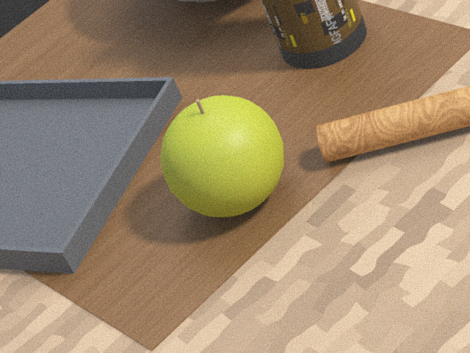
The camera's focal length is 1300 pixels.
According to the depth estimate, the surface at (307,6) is 911 mm from the camera.
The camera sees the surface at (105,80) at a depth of 991 mm.
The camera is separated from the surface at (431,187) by 810 mm.
